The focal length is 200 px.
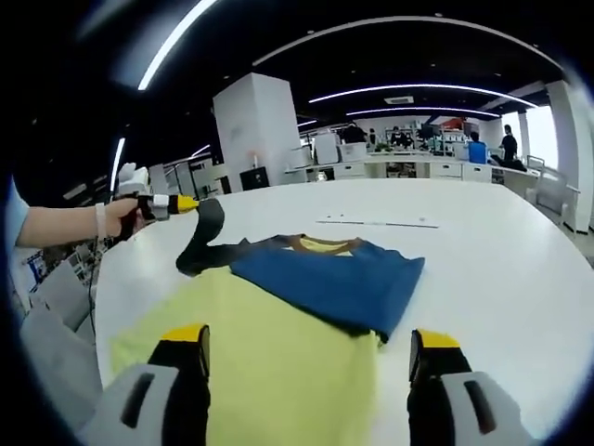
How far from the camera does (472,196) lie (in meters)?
0.484

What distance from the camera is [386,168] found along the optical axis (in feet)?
14.301

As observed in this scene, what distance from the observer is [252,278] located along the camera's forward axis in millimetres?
294

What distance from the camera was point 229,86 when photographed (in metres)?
2.358

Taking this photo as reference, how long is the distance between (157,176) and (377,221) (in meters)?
6.574

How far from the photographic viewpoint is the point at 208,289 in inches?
11.31

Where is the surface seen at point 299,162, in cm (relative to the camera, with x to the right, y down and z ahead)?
(-11.6, -105.0, 257.4)

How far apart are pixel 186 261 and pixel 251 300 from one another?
25.3cm

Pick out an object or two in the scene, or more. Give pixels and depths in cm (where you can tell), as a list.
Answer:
- garment [277,344]: 17.6 cm
- white table [501,251]
- black sleeve [200,243]
- broad white counter [483,269]

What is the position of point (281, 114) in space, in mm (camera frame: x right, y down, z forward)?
(-433, -2047, 2769)

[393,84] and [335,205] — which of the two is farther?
[393,84]

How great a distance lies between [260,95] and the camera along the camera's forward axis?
233.7 cm

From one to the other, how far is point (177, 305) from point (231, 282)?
0.105 m

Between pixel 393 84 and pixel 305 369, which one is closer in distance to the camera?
pixel 305 369

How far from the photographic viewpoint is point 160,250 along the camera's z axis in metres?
0.539

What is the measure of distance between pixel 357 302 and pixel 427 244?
0.190 m

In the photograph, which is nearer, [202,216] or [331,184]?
[202,216]

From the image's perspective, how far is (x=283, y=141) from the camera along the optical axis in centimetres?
287.7
